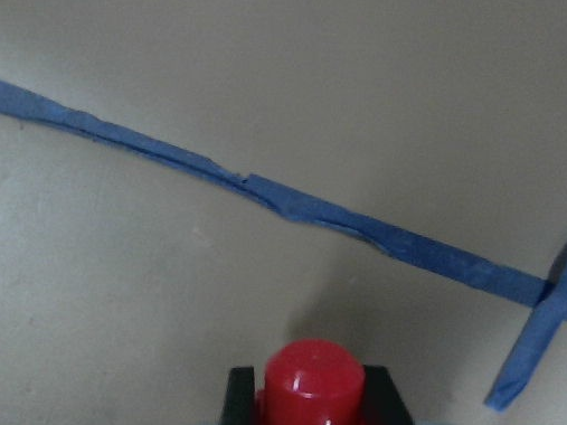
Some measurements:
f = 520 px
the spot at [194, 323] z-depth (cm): 17.1
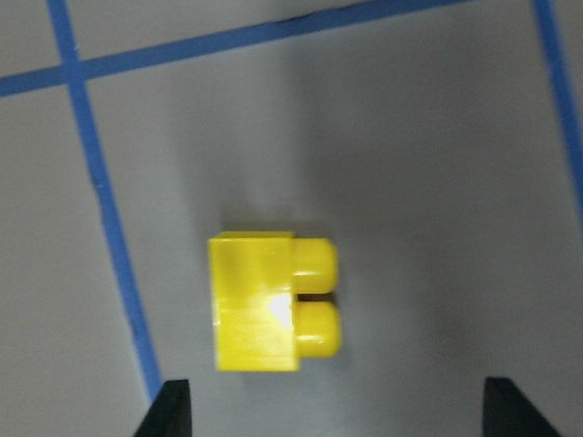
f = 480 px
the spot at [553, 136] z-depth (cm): 23.2
